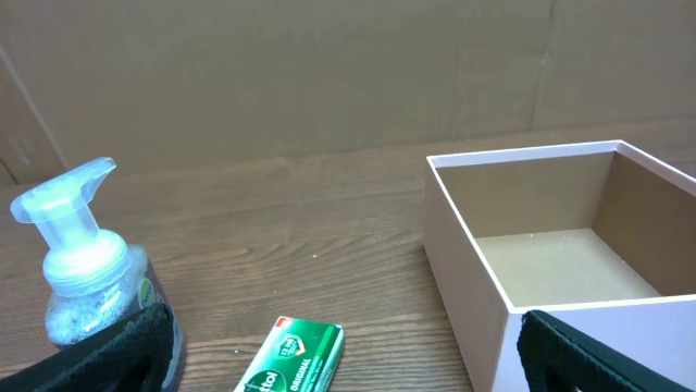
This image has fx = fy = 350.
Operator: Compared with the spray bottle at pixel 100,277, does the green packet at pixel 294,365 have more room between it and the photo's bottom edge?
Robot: no
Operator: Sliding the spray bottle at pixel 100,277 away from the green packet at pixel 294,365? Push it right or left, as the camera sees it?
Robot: left
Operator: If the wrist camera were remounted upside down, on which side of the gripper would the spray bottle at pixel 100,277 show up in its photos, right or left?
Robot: right
